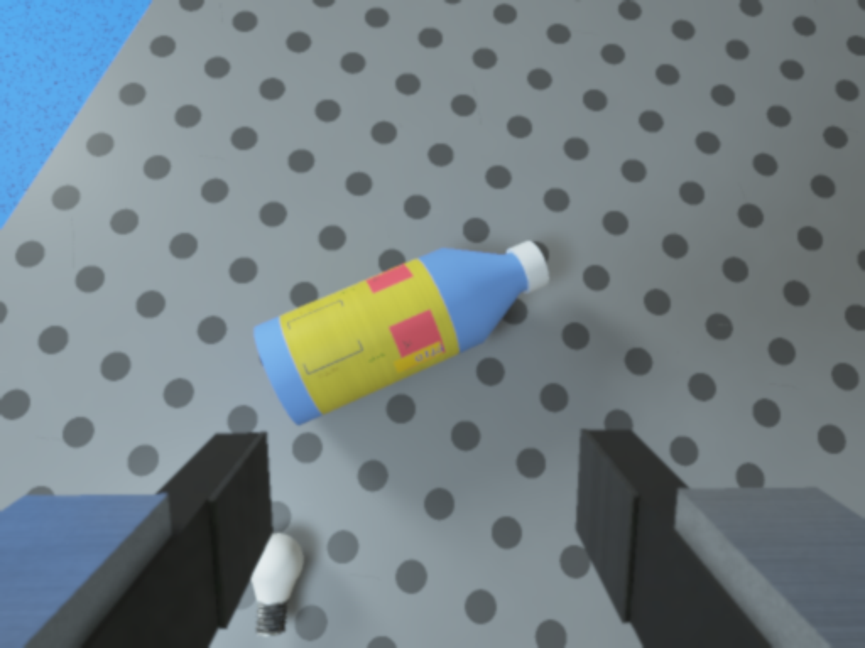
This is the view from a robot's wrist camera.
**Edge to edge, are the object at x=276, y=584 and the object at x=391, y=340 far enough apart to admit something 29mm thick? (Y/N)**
Y

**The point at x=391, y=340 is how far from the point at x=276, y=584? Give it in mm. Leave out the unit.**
147

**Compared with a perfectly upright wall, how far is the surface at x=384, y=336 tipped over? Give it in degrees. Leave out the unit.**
71

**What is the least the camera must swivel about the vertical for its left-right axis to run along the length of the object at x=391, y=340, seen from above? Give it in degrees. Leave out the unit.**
25

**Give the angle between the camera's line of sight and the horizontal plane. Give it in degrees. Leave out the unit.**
76

